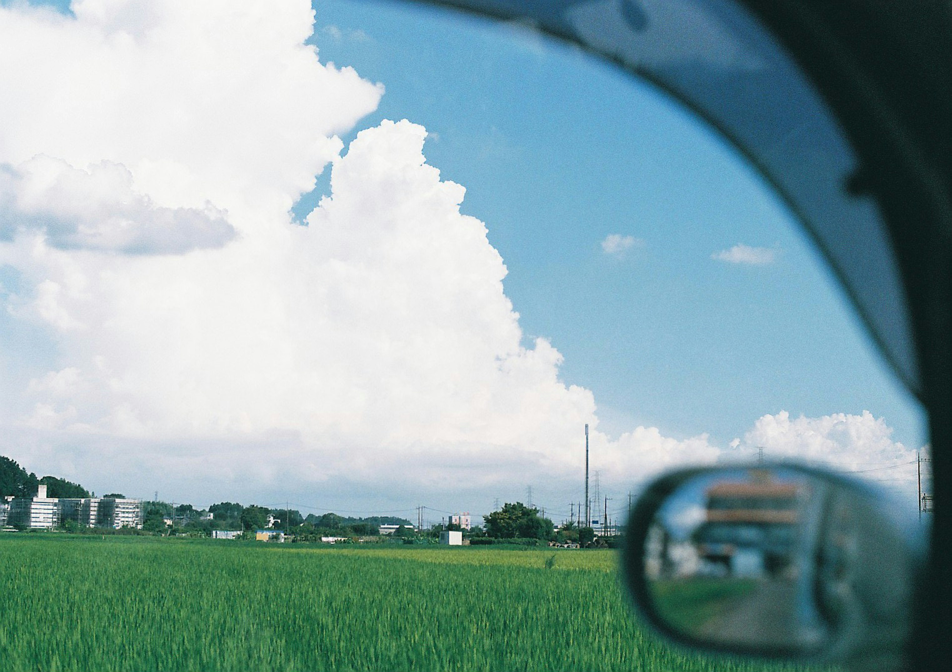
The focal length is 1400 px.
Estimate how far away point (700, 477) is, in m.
1.070
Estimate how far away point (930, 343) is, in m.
1.078
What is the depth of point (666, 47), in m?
1.084
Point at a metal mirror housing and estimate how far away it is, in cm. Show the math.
Location: (774, 563)
Edges: (628, 538), (911, 592)
Size in pixels = sqrt((911 - 628)**2 + (592 - 538)**2) = 288 px
Real size ~ 22.0 cm
Depth = focal length * real size / size in pixels = 1400 * 22.0 / 288 = 106.9 cm
